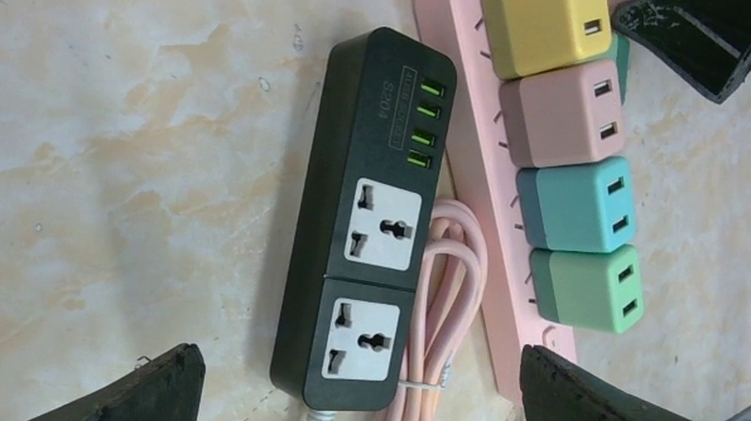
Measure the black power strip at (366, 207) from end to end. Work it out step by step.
True size ≈ 15.6 cm
Endpoints: (328, 410), (399, 35)
Size in the image = √((399 - 328)² + (410 - 35)²) = 382 px
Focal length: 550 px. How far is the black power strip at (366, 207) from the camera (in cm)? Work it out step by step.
Distance from the camera = focal length · true size / size in the image = 550 · 15.6 / 382 = 22.5 cm
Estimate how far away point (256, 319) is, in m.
0.24
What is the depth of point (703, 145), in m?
0.42
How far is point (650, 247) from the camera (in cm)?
39.5
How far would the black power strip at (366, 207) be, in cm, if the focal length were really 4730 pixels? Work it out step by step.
Distance from the camera = focal length · true size / size in the image = 4730 · 15.6 / 382 = 193.2 cm
